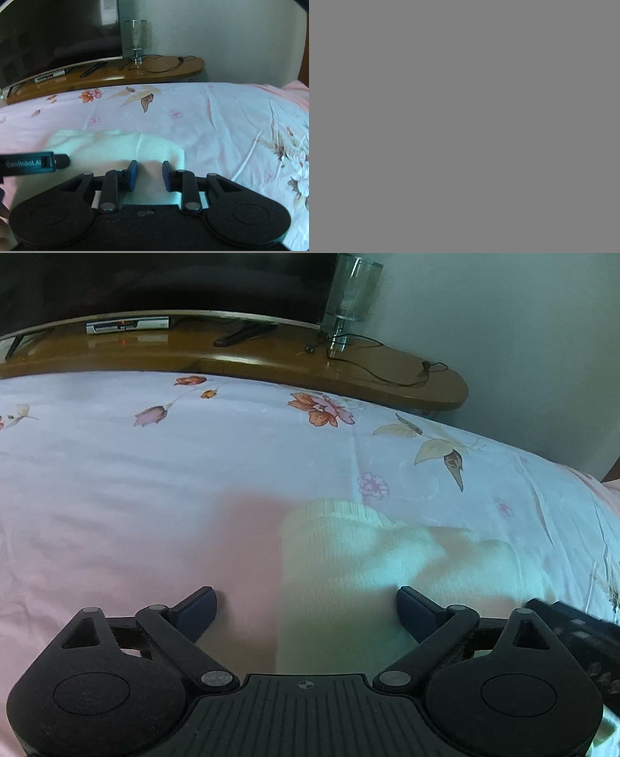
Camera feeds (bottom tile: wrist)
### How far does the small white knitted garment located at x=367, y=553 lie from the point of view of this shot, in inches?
It's roughly 5.9 in from the lens.

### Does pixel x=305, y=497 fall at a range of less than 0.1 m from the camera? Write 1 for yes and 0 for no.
0

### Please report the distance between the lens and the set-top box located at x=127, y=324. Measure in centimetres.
Its depth is about 61.1 cm.

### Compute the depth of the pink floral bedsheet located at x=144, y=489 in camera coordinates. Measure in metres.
That's 0.188 m.

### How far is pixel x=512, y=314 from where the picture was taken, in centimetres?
The camera is 73.9 cm from pixel x=512, y=314.

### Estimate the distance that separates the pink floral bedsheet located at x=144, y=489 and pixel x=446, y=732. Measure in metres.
The distance is about 0.210 m.

